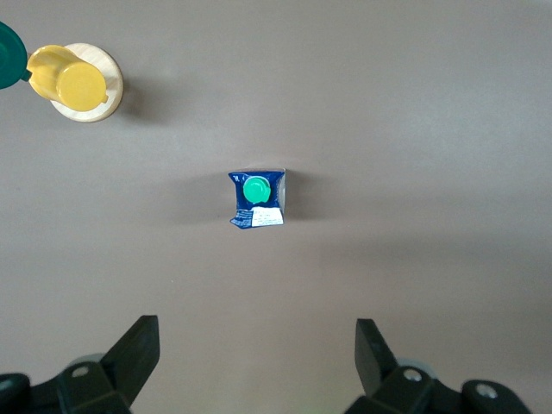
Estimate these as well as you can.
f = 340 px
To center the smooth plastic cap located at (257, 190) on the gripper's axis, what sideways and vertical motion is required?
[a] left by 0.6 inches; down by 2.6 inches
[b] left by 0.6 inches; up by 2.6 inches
[b]
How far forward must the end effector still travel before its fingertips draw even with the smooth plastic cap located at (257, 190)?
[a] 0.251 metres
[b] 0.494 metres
[a]
